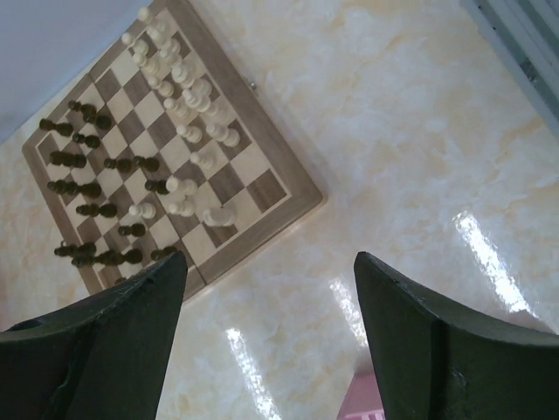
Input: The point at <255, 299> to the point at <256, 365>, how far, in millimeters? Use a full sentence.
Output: In the real scene, the point at <255, 299> and the point at <256, 365> are separated by 67 mm, point to point.
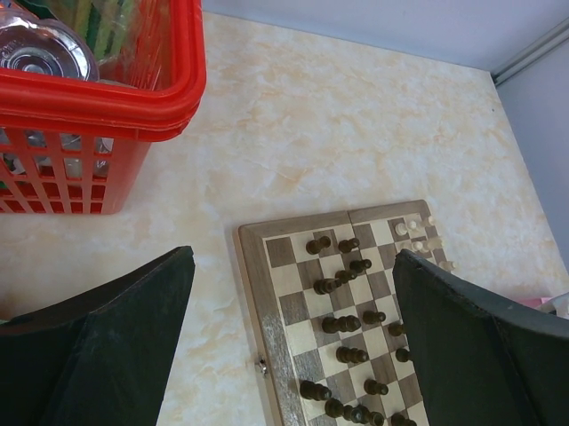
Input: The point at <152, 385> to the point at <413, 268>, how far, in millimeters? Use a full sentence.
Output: In the real scene, the point at <152, 385> and the point at <413, 268> are separated by 95 mm, point to point.
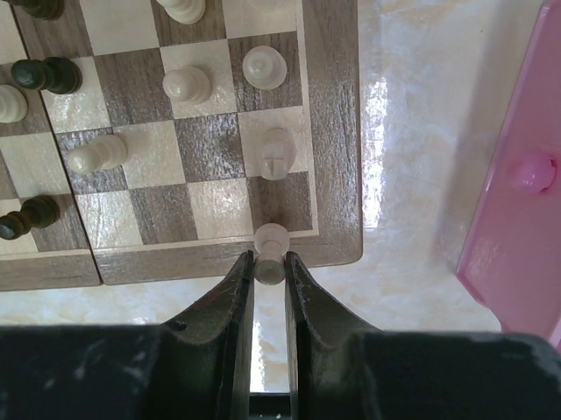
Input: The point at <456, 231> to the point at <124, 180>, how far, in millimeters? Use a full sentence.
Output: In the real scene, the point at <456, 231> and the point at <124, 180> are separated by 186 mm, point to point.
